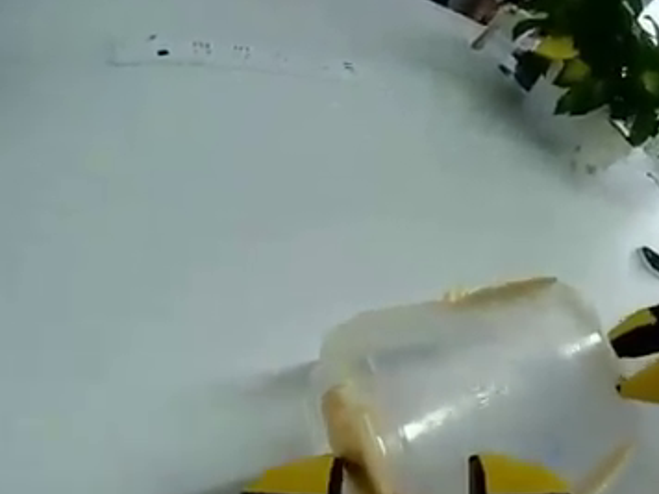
Question: What is the Euclidean distance between pixel (x=474, y=217) and pixel (x=537, y=134) in millimeters? Format: JSON
Answer: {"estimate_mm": 352}

Question: From the viewpoint of this shot, is pixel (x=363, y=98) under 300 mm away? Format: JSON
Answer: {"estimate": false}

Question: Find the depth of pixel (x=402, y=161). (in millimeters) Format: JSON
Answer: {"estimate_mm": 344}

Question: Could you estimate how far pixel (x=537, y=134) is from the camera in millimeters? Format: JSON
Answer: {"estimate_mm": 568}

